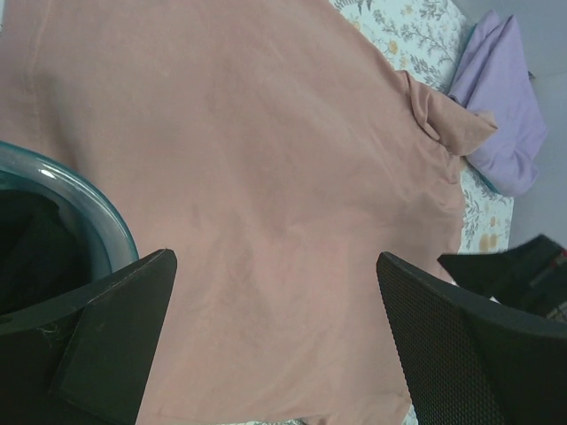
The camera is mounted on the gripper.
- Which one is deeper in the image, the spot at pixel (23,46) or the spot at pixel (355,283)?
- The spot at pixel (355,283)
- Which has the lower depth value, the spot at pixel (438,200) or the spot at pixel (146,26)?
- The spot at pixel (146,26)
- What distance separates the spot at pixel (435,117) from the camera? No need to be exact.
- 19 inches
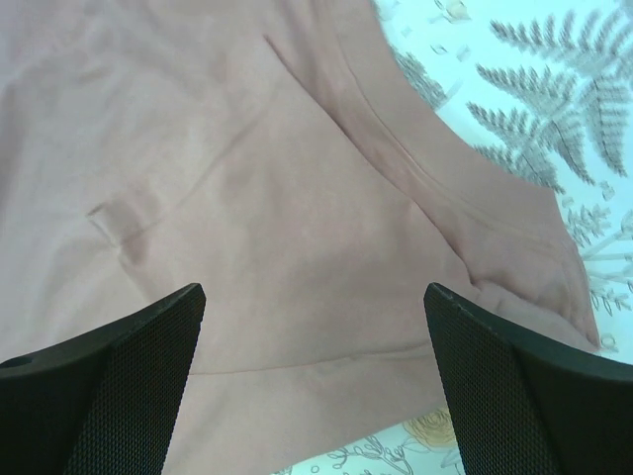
- Which one is deeper in the image, the spot at pixel (83,168) or the spot at pixel (373,353)?
- The spot at pixel (83,168)
- Which has the lower depth value, the spot at pixel (553,298) or the spot at pixel (118,369)?
- The spot at pixel (118,369)
- What distance separates the spot at pixel (258,55) from the camera? No need to be exact.
- 8 inches
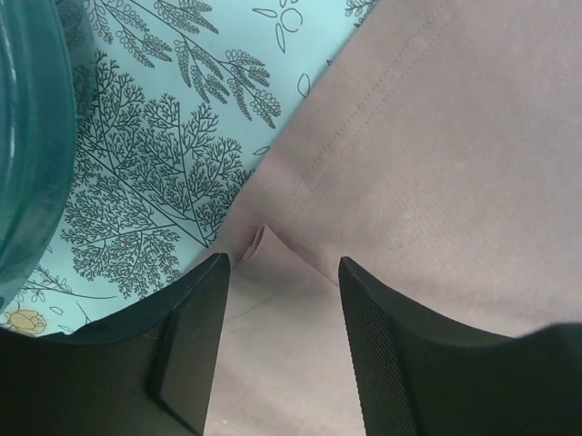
- Which one is deeper in the image, the spot at pixel (407,44) or the spot at pixel (326,250)?
- The spot at pixel (326,250)
- Which has the lower depth value, the spot at pixel (310,42) or the spot at pixel (422,247)?
- The spot at pixel (310,42)
- What distance separates the spot at pixel (462,197) from the camera? No need to be exact.
- 6 inches
